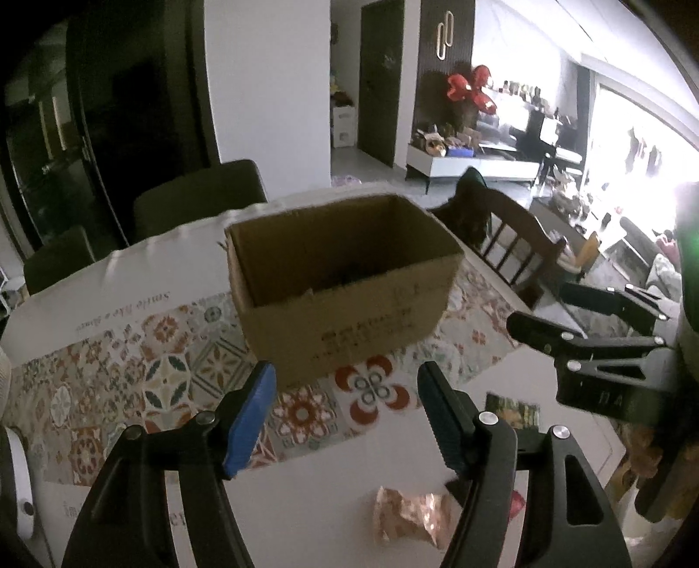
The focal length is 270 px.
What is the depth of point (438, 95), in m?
1.917
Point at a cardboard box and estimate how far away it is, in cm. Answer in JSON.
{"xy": [384, 281], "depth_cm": 23.4}
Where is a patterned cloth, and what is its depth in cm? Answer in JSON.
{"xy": [171, 365], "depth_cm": 32.3}
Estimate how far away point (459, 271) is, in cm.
46.5
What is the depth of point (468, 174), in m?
0.642
